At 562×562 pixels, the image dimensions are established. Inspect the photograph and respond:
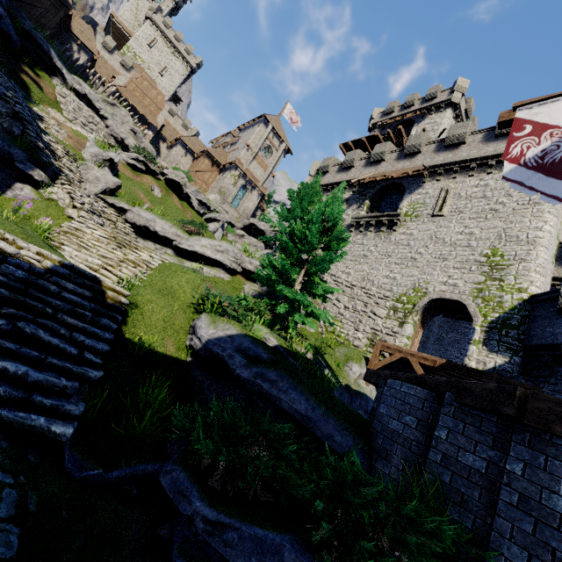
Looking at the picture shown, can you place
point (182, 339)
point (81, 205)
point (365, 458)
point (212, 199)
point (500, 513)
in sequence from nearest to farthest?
point (500, 513) → point (365, 458) → point (182, 339) → point (81, 205) → point (212, 199)

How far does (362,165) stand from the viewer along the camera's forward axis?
84.5 ft

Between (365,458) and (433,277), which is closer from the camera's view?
(365,458)

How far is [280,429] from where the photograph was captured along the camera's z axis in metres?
4.56

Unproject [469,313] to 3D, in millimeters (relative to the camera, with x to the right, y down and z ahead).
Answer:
(10123, 1770, 15102)

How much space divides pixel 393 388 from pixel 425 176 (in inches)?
760

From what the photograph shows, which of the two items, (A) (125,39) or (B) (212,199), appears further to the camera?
(A) (125,39)

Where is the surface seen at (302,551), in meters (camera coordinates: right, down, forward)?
(0.25, 3.17, 3.30)

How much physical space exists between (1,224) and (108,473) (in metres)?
7.57

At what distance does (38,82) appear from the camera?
71.9 feet

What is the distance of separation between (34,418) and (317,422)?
15.5 ft

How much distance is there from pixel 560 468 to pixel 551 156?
16.9 feet

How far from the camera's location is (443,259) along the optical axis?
1692cm

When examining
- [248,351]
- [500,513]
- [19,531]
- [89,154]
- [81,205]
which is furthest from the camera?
[89,154]

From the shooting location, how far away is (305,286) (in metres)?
12.7

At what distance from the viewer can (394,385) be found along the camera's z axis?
6027mm

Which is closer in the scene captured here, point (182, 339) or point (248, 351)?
point (248, 351)

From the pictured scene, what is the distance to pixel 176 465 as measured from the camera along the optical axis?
3.92m

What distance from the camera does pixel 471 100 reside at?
32.1 metres

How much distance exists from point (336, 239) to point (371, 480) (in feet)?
32.8

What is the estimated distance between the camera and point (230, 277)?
16.2m

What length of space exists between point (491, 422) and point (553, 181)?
4.28 metres

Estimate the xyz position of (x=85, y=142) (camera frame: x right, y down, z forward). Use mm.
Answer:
(-13363, -9459, 19219)
